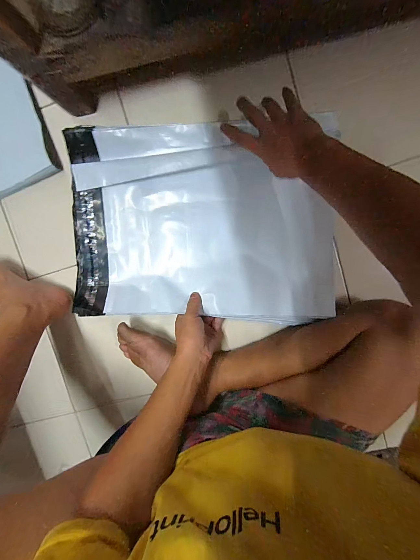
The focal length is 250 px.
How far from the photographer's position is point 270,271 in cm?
45.9

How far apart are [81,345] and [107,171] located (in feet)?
1.14

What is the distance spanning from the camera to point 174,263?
0.48 metres

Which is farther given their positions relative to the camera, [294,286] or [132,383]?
[132,383]

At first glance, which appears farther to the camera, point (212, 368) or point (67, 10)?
point (212, 368)

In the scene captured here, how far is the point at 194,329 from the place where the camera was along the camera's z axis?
410mm

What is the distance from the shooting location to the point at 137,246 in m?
0.48

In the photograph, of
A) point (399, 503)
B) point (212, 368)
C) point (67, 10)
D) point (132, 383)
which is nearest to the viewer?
point (399, 503)

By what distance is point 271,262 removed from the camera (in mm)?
458

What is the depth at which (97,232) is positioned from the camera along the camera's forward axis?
47.6 cm

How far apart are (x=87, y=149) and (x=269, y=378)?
0.52 metres

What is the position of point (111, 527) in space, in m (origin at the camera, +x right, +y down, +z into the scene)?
(-0.103, 0.261, 0.264)

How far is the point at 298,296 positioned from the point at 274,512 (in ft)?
0.98

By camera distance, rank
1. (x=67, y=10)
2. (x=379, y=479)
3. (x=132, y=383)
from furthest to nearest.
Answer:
(x=132, y=383) > (x=67, y=10) > (x=379, y=479)

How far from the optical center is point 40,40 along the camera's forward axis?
1.054 feet

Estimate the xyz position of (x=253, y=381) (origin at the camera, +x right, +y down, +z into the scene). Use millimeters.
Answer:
(75, 176, 435)

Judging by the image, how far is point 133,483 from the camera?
11.56 inches

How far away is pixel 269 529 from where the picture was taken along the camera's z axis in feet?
0.66

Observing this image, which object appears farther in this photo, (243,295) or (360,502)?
(243,295)

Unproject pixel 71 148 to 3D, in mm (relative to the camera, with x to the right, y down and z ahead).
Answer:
(-250, -238, 453)

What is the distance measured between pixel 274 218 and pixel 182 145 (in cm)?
20.5

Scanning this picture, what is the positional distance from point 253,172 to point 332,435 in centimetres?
41.3

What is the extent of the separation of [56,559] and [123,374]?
32.1 centimetres
